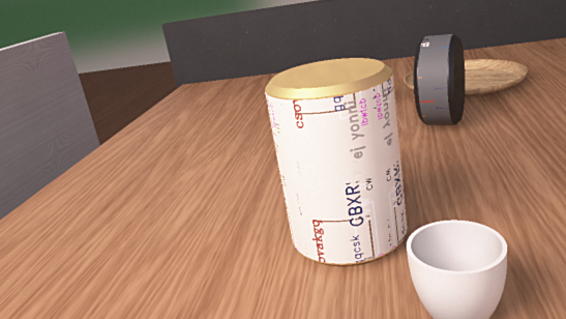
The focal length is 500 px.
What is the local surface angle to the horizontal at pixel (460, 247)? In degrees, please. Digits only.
83
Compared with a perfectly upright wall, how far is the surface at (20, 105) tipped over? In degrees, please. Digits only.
0
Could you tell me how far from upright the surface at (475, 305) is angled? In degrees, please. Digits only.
10
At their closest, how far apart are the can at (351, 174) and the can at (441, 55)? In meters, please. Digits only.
0.135
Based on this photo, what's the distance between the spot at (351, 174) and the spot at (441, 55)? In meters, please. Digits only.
0.217
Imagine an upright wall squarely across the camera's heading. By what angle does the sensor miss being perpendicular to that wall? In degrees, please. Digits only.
68
